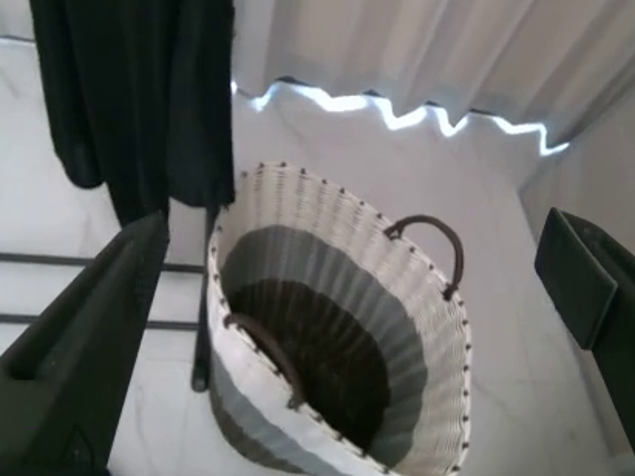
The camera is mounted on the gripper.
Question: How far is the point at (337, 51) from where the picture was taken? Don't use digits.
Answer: One hundred thirty-five centimetres

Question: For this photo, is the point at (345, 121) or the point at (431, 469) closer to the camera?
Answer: The point at (431, 469)

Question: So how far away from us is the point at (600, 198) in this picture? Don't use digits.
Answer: One hundred twenty-eight centimetres

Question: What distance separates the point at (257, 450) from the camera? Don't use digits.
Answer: Eighty-nine centimetres

